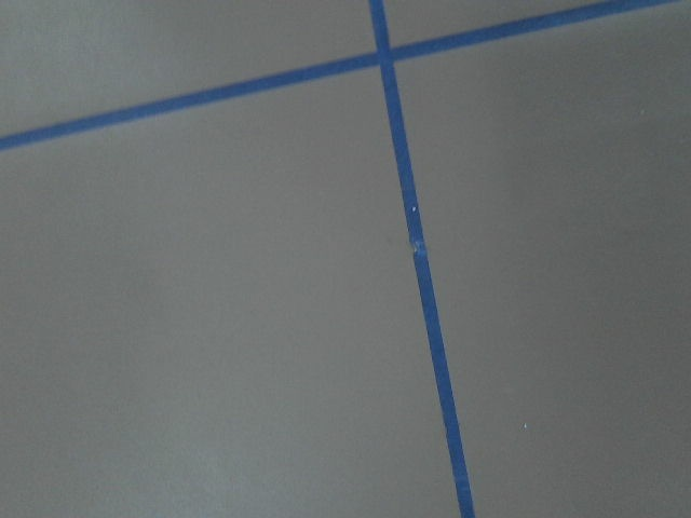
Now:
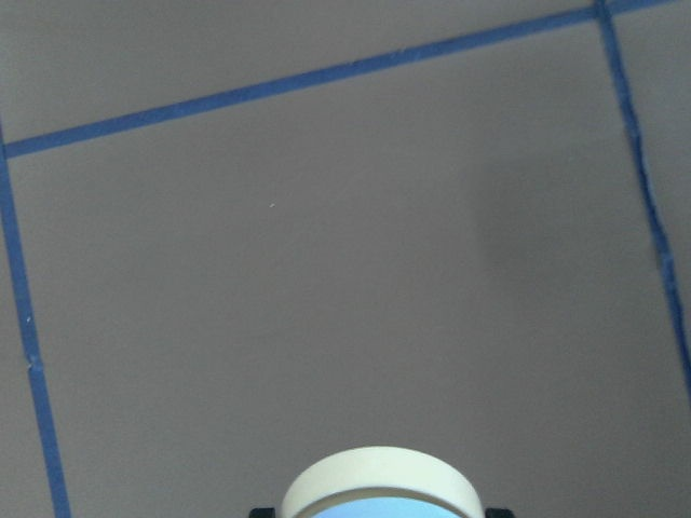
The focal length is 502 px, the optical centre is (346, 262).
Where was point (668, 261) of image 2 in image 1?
out of view
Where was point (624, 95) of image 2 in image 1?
out of view
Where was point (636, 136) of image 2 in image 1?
out of view
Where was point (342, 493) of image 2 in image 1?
out of view
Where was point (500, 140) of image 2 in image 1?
out of view
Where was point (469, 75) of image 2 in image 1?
out of view
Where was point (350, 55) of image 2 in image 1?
out of view
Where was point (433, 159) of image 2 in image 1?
out of view
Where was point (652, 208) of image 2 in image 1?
out of view
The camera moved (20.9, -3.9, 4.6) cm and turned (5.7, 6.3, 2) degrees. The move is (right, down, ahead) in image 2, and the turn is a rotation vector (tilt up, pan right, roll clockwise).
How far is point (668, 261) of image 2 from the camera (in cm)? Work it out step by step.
In image 1: out of view, so can't triangulate
Estimated depth ≈ 31.7 cm
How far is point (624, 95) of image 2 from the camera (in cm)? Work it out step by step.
In image 1: out of view, so can't triangulate
Estimated depth ≈ 32.2 cm
